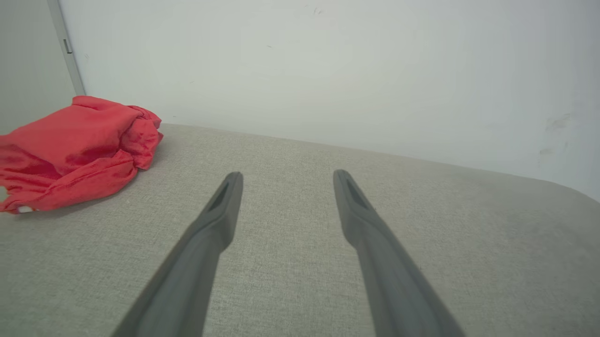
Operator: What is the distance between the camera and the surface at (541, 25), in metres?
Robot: Estimated at 0.512m.
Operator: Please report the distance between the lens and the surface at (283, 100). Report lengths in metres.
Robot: I'd say 0.641m.
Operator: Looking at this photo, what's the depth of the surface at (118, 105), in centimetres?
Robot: It's roughly 33.9cm from the lens.
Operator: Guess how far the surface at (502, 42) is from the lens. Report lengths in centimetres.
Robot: I'd say 53.8cm.
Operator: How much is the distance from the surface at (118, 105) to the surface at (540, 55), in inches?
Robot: They're about 36.6in apart.
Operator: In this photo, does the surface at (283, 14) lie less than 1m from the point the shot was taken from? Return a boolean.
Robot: True
